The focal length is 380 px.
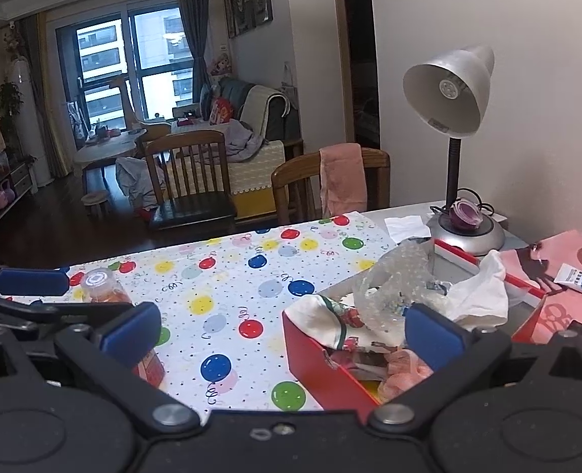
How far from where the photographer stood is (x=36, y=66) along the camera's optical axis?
361.7 centimetres

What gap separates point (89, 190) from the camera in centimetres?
327.6

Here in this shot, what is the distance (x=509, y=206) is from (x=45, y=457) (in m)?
0.93

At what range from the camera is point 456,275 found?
1.713ft

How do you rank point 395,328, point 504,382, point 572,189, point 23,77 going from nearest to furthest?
point 504,382
point 395,328
point 572,189
point 23,77

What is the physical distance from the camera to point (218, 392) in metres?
0.46

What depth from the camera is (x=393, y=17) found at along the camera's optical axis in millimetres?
1014

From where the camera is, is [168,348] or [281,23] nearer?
[168,348]

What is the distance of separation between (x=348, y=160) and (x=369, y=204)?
0.23 metres

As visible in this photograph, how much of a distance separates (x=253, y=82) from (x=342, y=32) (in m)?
1.41

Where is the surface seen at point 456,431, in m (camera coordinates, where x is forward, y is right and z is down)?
(0.054, 0.028, 0.034)

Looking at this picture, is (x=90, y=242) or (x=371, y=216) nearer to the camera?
(x=371, y=216)

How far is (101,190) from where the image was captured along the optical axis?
310.5 cm

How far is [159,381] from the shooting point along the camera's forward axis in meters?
0.47

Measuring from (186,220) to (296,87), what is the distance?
107.0 cm

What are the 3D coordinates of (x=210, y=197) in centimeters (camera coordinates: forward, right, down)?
(196.9, -43.0, -20.8)

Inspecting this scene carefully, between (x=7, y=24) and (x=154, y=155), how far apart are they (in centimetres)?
387.7

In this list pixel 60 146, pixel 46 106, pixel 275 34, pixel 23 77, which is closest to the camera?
pixel 275 34

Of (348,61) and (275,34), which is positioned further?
(275,34)

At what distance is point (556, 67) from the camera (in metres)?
0.54

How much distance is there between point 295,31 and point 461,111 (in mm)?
1776

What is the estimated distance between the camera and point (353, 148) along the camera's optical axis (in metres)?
1.27

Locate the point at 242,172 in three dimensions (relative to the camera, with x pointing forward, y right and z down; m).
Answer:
(2.079, -0.272, -0.358)
